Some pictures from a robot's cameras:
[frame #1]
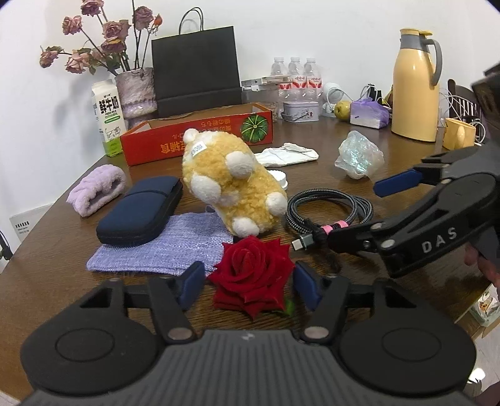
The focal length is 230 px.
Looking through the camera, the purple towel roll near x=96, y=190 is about 28.0 cm away.
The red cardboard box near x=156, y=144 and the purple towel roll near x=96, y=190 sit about 19.7 cm from each other.
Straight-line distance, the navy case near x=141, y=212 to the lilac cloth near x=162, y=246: 4.6 cm.
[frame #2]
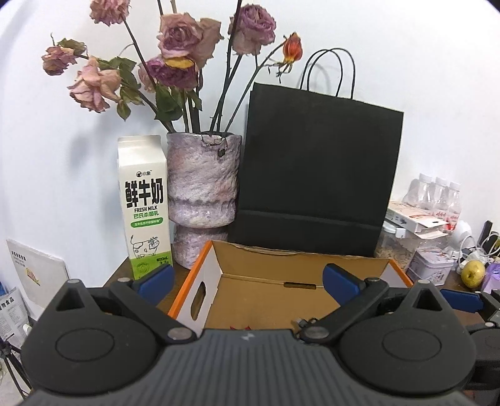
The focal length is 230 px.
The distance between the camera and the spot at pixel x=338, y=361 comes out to 4.7 cm.
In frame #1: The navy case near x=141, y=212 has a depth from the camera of 20.8 cm.
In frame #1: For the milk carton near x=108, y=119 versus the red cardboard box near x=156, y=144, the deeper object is the milk carton.
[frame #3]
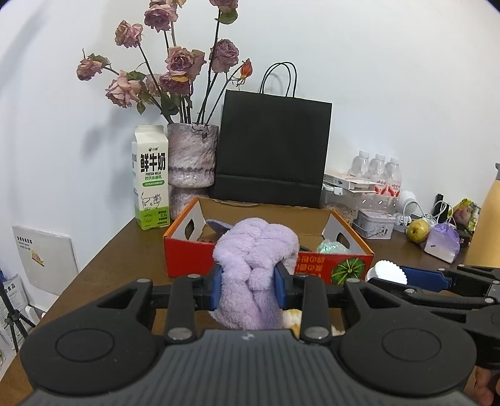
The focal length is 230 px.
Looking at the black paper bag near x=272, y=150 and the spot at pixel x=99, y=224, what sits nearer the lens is the black paper bag near x=272, y=150.
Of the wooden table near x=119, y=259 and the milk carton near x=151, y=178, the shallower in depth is the wooden table.
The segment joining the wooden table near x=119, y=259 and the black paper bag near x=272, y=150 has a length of 39.5 cm.
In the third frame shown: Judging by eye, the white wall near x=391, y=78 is 55.7 cm from the camera.
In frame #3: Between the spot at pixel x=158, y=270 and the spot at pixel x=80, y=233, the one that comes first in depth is the spot at pixel x=158, y=270.
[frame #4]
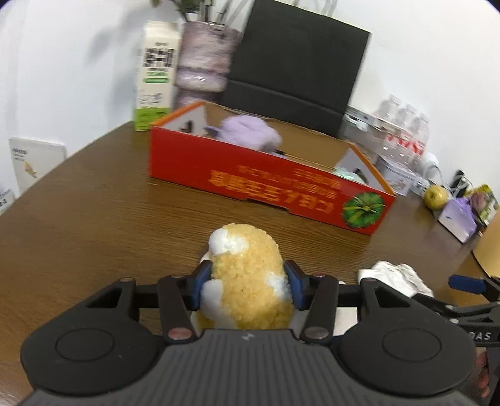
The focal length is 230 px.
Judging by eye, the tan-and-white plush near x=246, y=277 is 11.4 cm from the camera.
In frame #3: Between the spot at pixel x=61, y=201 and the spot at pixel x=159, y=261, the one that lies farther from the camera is the spot at pixel x=61, y=201.
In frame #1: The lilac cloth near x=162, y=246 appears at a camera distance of 18.9 cm.
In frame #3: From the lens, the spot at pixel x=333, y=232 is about 50.0 cm away.
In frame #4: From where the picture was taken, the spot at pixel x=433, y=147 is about 55.2 cm away.
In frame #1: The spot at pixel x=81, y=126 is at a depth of 65.5 cm.
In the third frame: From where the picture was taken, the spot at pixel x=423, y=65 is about 53.1 cm away.
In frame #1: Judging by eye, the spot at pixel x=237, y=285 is 13.1 cm from the camera.
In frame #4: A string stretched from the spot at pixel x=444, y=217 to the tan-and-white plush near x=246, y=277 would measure 57.1 cm.
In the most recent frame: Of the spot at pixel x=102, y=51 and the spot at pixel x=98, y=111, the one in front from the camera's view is the spot at pixel x=102, y=51.
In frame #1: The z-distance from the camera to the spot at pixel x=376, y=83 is 79.2 cm.
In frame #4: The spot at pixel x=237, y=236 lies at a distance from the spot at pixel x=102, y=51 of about 69.0 cm.
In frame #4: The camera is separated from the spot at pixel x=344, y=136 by 47.1 cm.
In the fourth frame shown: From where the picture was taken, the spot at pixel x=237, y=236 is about 13.7 cm away.
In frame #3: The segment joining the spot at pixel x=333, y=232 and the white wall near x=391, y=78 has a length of 54.1 cm.
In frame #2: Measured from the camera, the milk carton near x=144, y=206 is 31.9 cm away.
